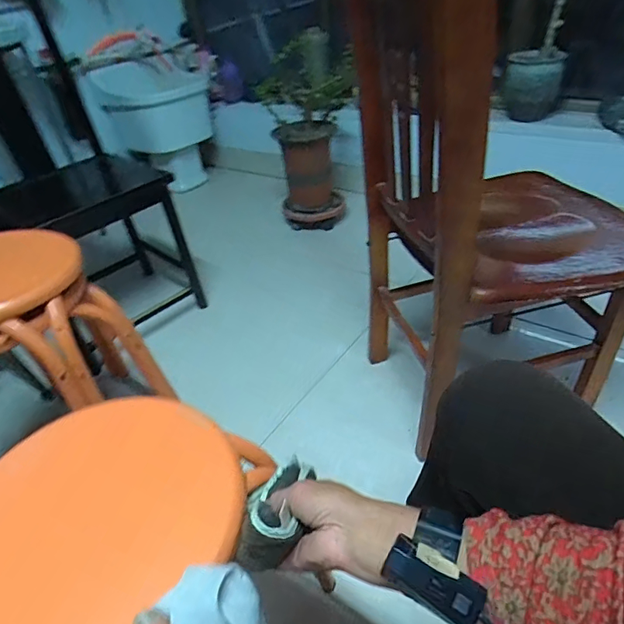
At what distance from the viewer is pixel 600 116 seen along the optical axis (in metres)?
1.385

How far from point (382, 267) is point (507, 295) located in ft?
1.232

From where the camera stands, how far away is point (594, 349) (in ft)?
2.847

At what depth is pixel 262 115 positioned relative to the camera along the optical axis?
1909 millimetres

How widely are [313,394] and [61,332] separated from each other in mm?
554

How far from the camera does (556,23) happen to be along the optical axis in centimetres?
154.1

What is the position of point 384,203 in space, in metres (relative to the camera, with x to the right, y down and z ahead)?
(0.144, -0.217, 0.932)

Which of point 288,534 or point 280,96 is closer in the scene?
point 288,534

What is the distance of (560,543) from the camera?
343 mm

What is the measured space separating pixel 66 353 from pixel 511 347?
3.377ft

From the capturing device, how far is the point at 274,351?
166.5 centimetres

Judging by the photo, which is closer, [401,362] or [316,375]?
[401,362]

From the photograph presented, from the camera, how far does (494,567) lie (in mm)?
340

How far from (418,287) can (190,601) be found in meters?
0.861

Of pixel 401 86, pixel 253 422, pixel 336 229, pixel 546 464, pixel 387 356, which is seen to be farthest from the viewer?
pixel 336 229

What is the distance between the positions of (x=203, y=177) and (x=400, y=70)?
186.3cm

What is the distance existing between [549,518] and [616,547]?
47mm

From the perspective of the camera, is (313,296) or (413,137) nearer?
(413,137)

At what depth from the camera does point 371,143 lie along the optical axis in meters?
0.843

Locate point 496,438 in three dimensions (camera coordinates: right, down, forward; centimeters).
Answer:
(20.3, 13.9, 50.8)

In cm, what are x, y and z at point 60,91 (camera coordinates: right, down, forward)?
(-105.8, -92.7, 197.3)

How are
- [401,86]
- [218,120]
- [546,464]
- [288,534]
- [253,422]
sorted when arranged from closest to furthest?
[288,534], [546,464], [401,86], [253,422], [218,120]

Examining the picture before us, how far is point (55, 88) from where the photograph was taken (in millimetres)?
1958
